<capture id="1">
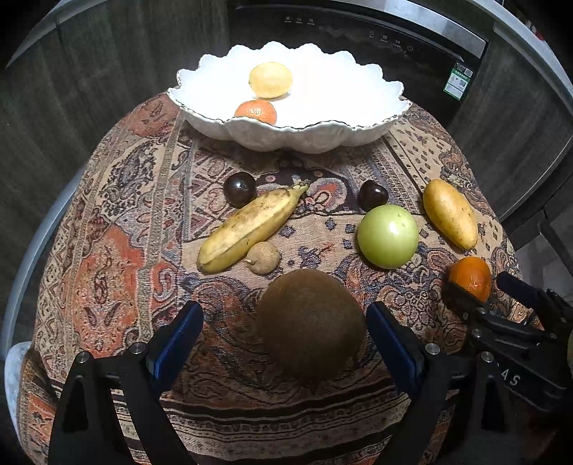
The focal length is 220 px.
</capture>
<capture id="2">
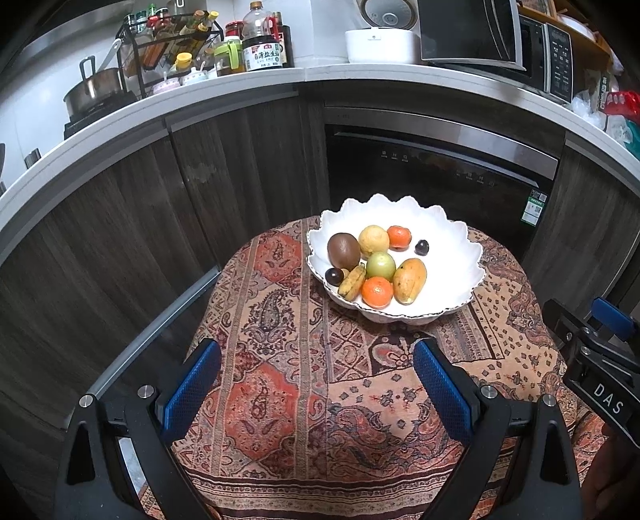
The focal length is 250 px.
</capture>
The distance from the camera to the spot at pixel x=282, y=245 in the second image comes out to 48.8 centimetres.
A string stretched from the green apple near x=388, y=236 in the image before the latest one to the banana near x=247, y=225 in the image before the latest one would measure 9.7 centimetres.
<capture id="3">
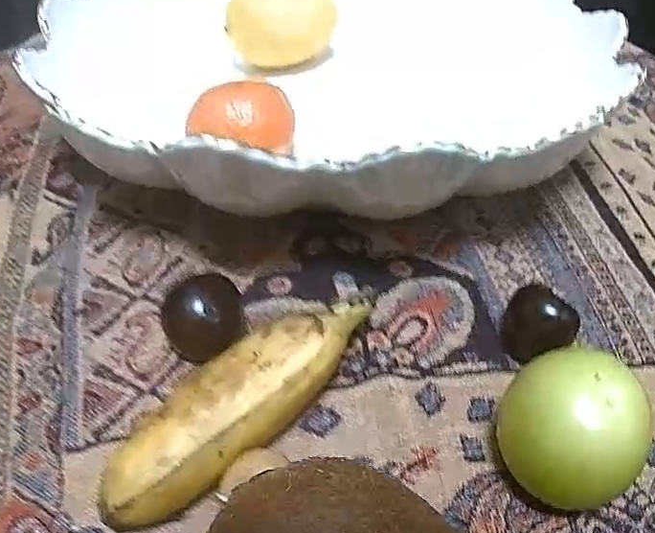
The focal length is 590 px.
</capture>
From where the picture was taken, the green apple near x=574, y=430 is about 14.4 centimetres away.
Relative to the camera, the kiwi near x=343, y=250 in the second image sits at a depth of 38.2 centimetres.
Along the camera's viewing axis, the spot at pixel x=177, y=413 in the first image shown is 10.5 centimetres out.
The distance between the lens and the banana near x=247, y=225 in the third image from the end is 15.0 centimetres.
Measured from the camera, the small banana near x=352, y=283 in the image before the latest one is 33.7 centimetres away.
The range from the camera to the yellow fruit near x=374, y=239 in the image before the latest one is 39.1 centimetres.
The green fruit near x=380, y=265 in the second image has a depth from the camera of 36.2 centimetres.
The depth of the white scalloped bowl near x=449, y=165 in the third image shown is 17.9 centimetres.
